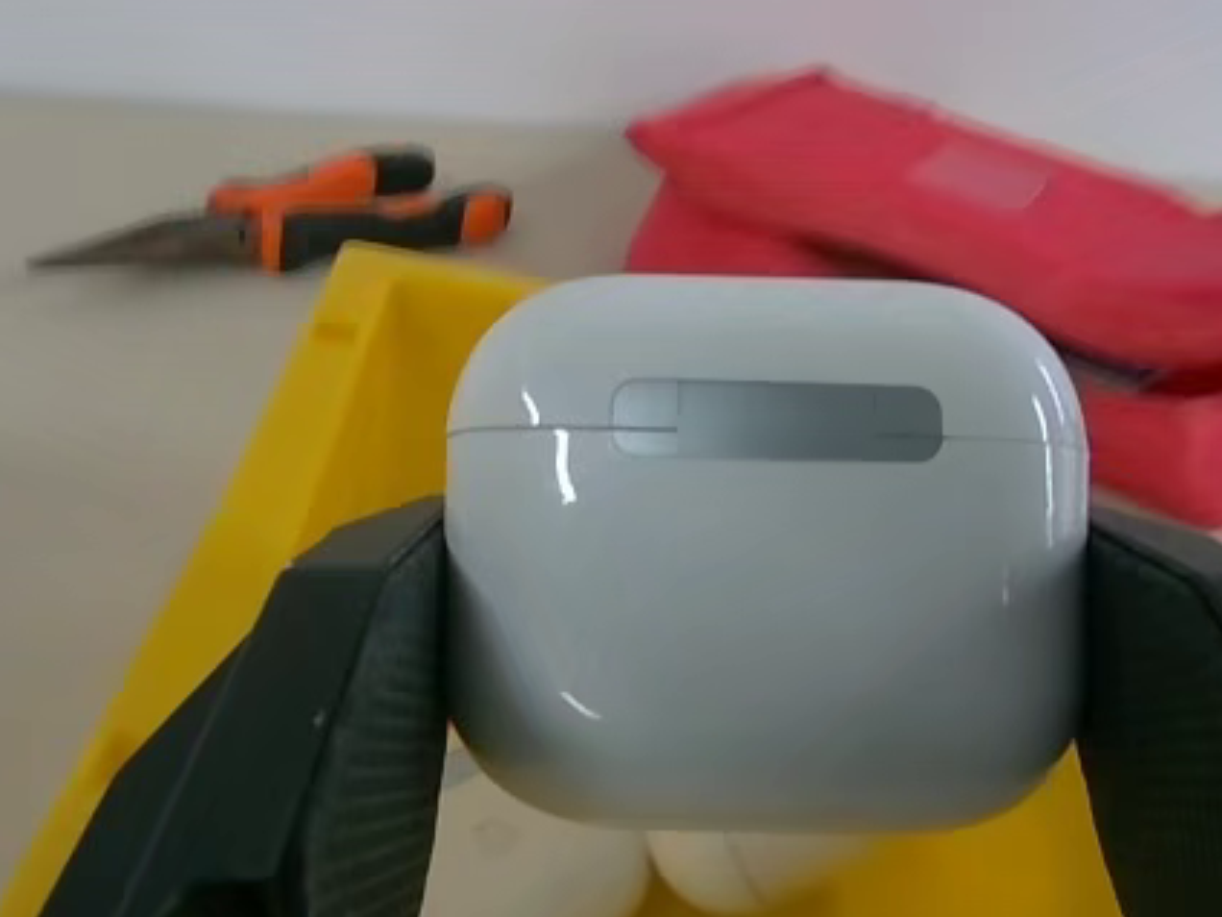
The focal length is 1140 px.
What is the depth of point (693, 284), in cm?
9.4
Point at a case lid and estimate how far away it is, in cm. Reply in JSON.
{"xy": [707, 367], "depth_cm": 8.7}
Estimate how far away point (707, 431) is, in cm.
8.6
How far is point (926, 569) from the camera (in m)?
0.085
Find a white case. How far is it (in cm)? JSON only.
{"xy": [770, 517], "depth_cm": 8.6}
